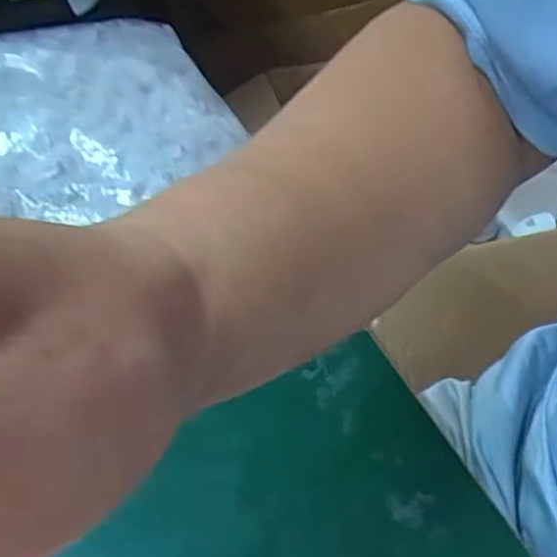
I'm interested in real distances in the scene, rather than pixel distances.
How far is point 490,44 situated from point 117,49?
361 millimetres

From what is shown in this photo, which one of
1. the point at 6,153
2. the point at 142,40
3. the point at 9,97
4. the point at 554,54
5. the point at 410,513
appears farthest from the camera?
the point at 142,40

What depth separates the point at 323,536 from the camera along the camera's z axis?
289 millimetres

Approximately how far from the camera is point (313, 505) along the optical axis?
0.977 feet

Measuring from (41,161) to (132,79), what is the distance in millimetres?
105

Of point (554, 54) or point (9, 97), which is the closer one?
point (554, 54)

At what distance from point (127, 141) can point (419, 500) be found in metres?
0.290

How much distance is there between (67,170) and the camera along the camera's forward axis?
1.469ft

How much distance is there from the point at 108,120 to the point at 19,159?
6.4 centimetres

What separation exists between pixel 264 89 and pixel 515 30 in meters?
0.619

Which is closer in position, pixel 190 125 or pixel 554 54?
pixel 554 54

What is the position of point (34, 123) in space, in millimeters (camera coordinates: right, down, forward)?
(-156, -99, 463)

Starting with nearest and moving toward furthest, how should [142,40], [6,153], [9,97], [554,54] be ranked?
[554,54] < [6,153] < [9,97] < [142,40]

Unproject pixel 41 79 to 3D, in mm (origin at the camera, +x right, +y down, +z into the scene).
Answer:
(-165, -138, 505)

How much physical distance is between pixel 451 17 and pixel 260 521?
217 millimetres

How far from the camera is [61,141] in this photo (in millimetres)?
450

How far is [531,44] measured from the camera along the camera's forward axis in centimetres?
23.4

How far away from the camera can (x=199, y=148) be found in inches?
17.81

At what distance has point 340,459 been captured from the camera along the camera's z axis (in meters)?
0.315

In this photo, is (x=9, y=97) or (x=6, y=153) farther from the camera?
(x=9, y=97)

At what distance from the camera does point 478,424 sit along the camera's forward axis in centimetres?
39.5

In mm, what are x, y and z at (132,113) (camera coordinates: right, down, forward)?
(-98, -111, 481)

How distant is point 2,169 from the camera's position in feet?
1.434
